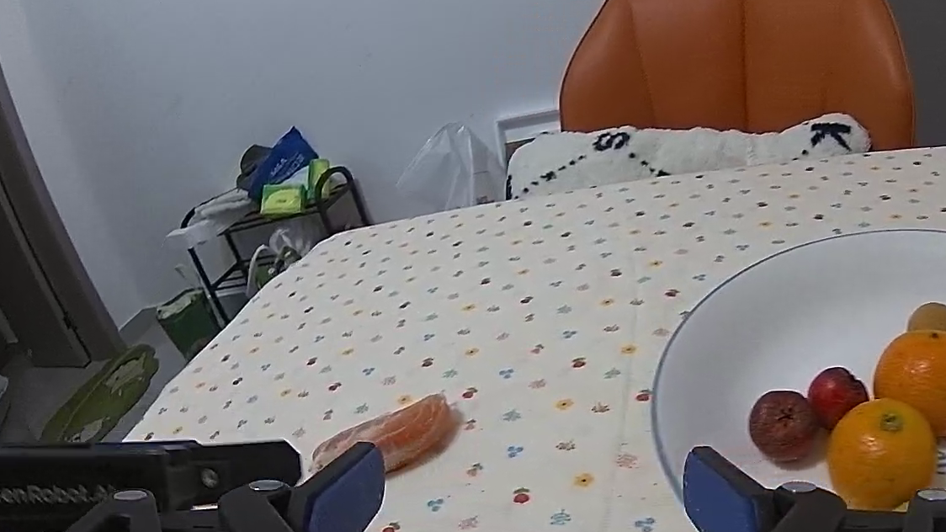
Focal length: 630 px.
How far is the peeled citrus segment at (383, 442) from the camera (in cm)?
28.1
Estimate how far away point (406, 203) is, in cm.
197.1
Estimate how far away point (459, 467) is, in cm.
27.1
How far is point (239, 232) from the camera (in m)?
2.083
